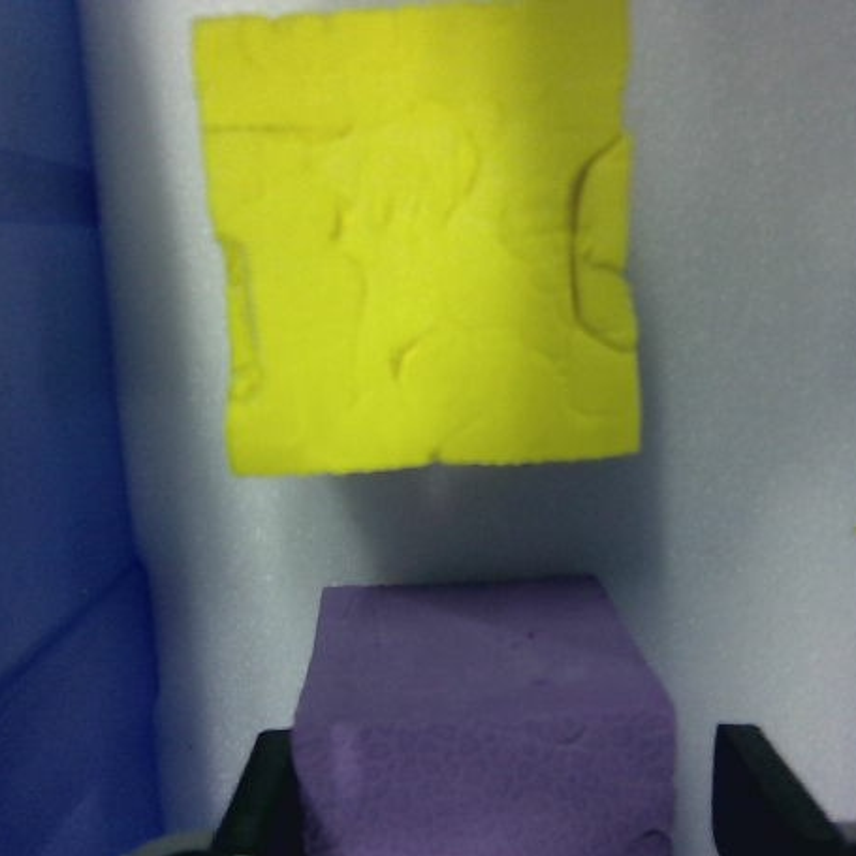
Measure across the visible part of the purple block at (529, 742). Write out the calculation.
True size ≈ 5.7 cm
Opposite edges: (292, 742), (674, 742)
Size in pixels = 674 − 292 = 382 px
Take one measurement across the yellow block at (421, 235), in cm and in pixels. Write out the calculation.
True size ≈ 5.5 cm
Opposite edges: (221, 247), (627, 224)
Size in pixels = √((627 − 221)² + (247 − 224)²) = 407 px
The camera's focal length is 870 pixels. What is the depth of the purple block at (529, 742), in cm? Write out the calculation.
Depth = focal length × true size / size in pixels = 870 × 5.7 / 382 = 13.0 cm
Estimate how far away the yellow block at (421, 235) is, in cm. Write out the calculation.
Depth = focal length × true size / size in pixels = 870 × 5.5 / 407 = 11.8 cm
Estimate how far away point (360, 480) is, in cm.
18.7
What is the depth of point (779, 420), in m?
0.182
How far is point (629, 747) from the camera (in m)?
0.132
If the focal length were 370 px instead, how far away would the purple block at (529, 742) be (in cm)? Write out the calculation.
Depth = focal length × true size / size in pixels = 370 × 5.7 / 382 = 5.5 cm
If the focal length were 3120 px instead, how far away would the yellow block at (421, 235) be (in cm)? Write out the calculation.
Depth = focal length × true size / size in pixels = 3120 × 5.5 / 407 = 42.2 cm
